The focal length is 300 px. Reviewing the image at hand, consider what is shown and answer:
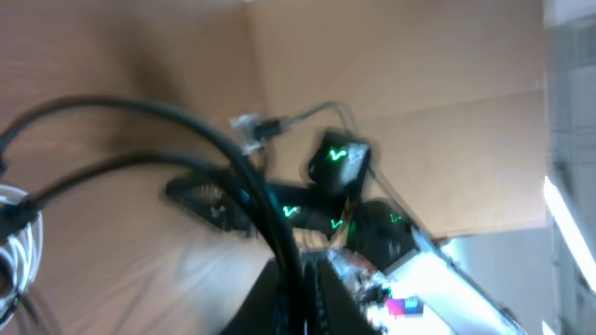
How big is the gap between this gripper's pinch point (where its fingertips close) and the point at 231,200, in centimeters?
22.7

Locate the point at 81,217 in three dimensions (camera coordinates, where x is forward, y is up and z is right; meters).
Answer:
(0.318, -0.053, -0.232)

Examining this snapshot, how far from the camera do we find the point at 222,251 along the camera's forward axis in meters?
0.579

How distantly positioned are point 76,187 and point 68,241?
0.182 feet

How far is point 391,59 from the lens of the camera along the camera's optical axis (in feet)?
2.781

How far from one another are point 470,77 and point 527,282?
360.2cm

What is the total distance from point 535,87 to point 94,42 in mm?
974

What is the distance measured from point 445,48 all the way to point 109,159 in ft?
2.725

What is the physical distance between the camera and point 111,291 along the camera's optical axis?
341 mm

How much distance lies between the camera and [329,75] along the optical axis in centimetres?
89.3

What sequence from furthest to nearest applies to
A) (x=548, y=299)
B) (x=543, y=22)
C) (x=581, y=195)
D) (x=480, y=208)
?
1. (x=548, y=299)
2. (x=581, y=195)
3. (x=480, y=208)
4. (x=543, y=22)

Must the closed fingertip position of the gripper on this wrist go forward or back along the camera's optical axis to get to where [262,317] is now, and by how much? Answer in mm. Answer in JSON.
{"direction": "back", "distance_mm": 36}

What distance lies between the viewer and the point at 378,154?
0.920 meters

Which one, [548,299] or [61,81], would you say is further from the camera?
[548,299]

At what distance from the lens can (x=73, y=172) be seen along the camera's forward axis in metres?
0.315

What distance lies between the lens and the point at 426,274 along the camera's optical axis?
340 mm

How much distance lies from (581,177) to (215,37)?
3.620 m

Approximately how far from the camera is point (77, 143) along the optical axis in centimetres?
32.3

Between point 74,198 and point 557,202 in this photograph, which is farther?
point 557,202

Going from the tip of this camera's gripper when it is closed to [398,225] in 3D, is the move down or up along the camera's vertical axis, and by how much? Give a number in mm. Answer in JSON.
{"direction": "down", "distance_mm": 32}

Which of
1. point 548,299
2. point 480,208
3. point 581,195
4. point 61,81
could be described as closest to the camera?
point 61,81

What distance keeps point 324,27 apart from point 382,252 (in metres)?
0.728

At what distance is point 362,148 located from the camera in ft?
1.078

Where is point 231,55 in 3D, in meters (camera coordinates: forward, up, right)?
(0.726, 0.270, -0.166)

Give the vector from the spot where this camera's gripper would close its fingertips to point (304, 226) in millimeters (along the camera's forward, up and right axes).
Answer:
(252, -34, 6)

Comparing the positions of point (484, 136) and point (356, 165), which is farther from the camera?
point (484, 136)

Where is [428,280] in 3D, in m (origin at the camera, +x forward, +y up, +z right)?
(0.342, -0.128, 0.146)
